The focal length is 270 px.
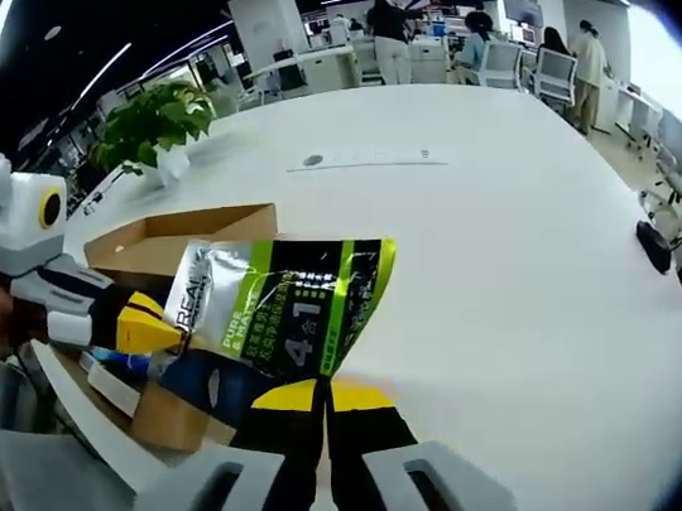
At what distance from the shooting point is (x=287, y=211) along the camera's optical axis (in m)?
0.398

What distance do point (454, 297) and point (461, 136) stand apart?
15.00 inches

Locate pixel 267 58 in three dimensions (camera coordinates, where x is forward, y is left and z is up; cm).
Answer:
(409.6, 138.2, 396.2)

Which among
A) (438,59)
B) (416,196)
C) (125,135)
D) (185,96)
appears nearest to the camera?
(416,196)

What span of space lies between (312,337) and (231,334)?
5.4cm

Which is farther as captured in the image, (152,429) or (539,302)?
(539,302)

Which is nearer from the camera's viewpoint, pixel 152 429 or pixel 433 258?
pixel 152 429

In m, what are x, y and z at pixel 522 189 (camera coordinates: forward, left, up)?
(0.334, -0.282, 0.103)

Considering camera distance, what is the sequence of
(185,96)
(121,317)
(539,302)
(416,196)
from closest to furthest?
(121,317) < (539,302) < (416,196) < (185,96)

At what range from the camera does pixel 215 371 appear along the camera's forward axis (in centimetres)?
13.8

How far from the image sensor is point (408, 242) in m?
0.309

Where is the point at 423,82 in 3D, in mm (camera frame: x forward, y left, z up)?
(2261, -892, 1804)

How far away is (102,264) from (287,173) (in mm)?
367

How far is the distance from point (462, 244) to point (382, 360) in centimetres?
16.6

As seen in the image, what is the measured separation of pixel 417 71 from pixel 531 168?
2559 millimetres

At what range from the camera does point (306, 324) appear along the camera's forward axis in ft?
0.448

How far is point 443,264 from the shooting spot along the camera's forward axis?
0.279 m

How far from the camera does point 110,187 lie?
93.7 centimetres

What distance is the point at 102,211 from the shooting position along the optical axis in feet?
2.365

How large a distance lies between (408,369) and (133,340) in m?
0.216

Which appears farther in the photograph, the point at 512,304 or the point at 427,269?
the point at 427,269

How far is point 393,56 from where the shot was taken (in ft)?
6.567

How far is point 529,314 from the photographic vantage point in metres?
0.216
